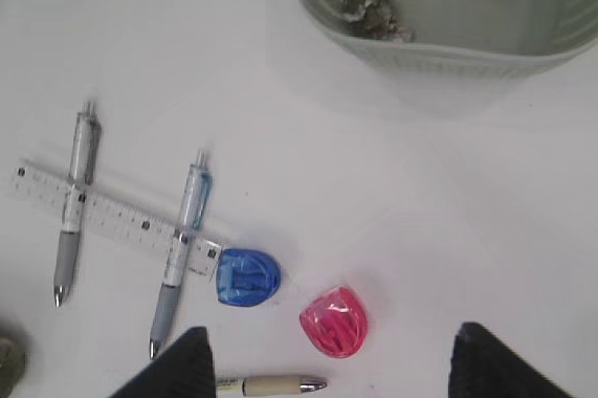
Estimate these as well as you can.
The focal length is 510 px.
Sweeping the gripper from the image's left edge toward its right edge, which object does it meet first, the pink sharpener or the grey grip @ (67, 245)?
Answer: the grey grip
Suppose the robot wants the grey grip to leave its view as fast as possible. Should it rotate the camera right or left?
Answer: right
Turn the image upside down: which of the grey grip or the pink sharpener would now appear higher?
Answer: the pink sharpener
